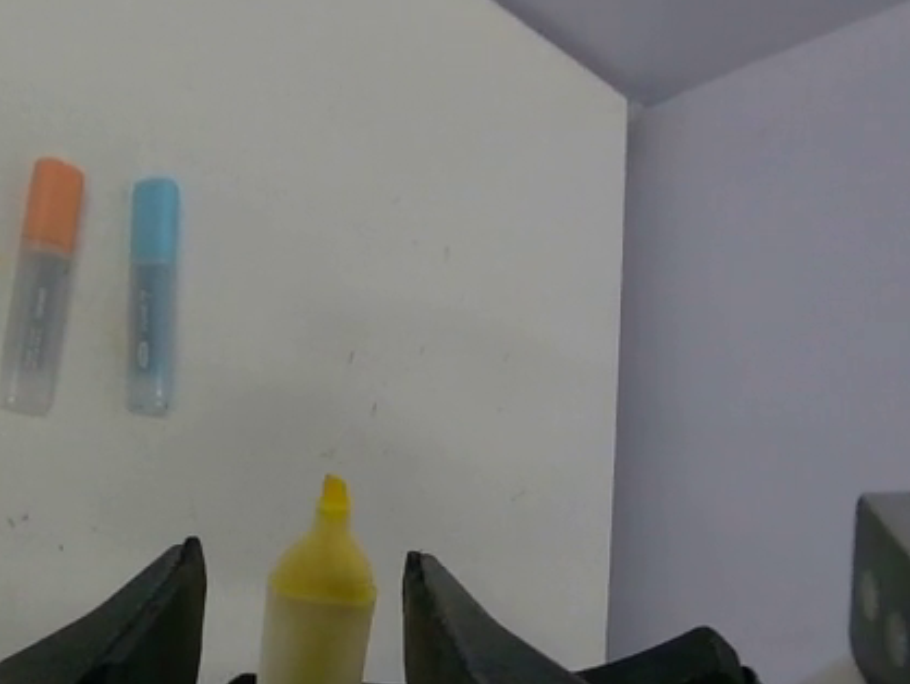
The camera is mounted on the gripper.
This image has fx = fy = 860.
<question>I need the width of the orange-capped marker at (59,184).</question>
<answer>2.3cm</answer>
<question>How far off is the orange-capped marker at (59,184) from whoever took this picture?</question>
<answer>39.6cm</answer>
<question>Measure longest side of the orange-capped marker at (59,184).</question>
<answer>11.9cm</answer>
